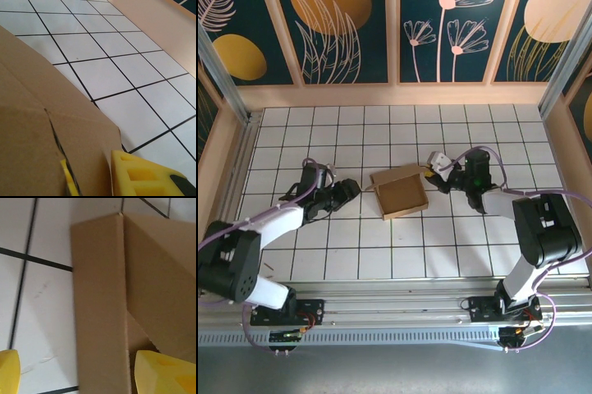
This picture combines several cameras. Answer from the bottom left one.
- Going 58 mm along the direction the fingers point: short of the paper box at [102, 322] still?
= Yep
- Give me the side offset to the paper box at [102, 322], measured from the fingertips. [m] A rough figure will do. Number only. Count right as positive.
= +0.02
